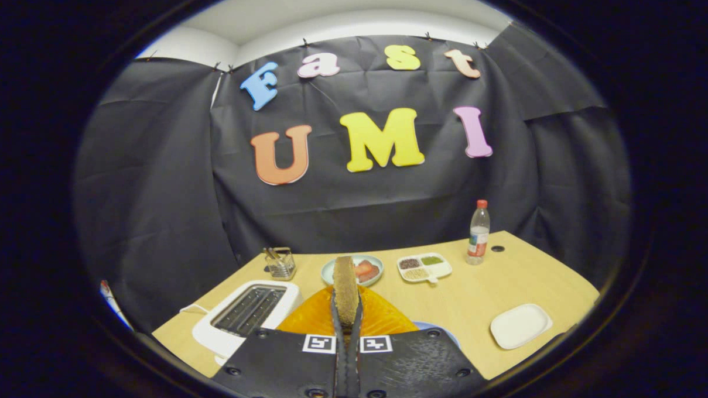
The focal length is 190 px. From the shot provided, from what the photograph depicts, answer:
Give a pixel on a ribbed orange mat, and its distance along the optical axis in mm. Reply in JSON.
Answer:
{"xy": [384, 318], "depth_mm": 82}

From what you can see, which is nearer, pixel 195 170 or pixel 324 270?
pixel 324 270

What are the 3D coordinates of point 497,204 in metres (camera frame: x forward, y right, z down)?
(0.779, 0.755, 0.029)

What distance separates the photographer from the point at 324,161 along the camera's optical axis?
2.749ft

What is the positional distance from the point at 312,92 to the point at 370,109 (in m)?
0.318

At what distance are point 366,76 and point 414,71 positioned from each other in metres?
0.269

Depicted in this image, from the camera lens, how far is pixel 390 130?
0.796 m

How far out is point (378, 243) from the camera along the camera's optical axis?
0.857 m

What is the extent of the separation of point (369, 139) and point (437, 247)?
61.2 centimetres

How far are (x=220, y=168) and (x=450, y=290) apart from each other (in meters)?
1.115

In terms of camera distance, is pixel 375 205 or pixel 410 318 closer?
pixel 410 318

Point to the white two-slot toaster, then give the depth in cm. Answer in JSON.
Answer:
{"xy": [247, 314], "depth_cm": 18.4}

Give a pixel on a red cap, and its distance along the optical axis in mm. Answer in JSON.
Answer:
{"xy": [482, 204], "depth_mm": 468}

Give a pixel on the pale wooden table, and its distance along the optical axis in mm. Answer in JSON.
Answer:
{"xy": [478, 292], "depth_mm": 348}

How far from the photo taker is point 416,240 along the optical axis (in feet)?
2.765

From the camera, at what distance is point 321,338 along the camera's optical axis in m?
0.060

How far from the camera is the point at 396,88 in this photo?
757 mm

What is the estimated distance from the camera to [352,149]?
32.47 inches

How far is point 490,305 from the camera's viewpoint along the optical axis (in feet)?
0.913

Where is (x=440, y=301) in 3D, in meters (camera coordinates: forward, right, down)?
(0.359, 0.213, 0.285)

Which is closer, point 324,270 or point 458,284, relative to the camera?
point 458,284

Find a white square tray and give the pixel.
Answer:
(520, 325)
